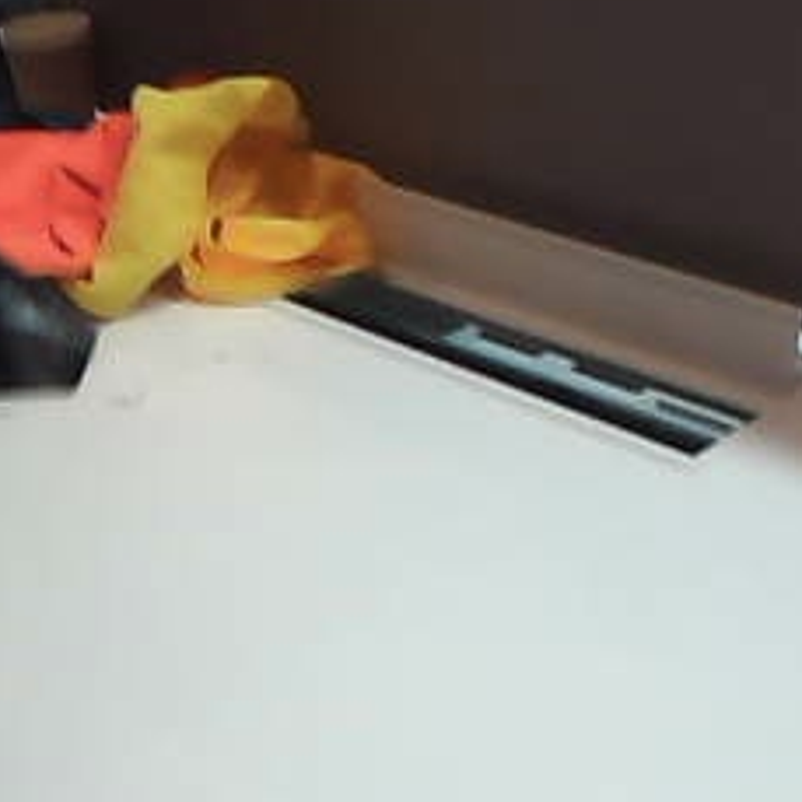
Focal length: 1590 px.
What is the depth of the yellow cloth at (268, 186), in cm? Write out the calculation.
Physical span ≈ 17.3 cm
Edge pixels: (119, 201), (359, 177)
Span in the image = √((359 − 119)² + (201 − 177)²) = 241 px
Depth = focal length × physical span ÷ span in the image = 1590 × 17.3 ÷ 241 = 114.1 cm
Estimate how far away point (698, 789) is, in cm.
65.3
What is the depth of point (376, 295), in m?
1.078
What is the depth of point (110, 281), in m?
1.049
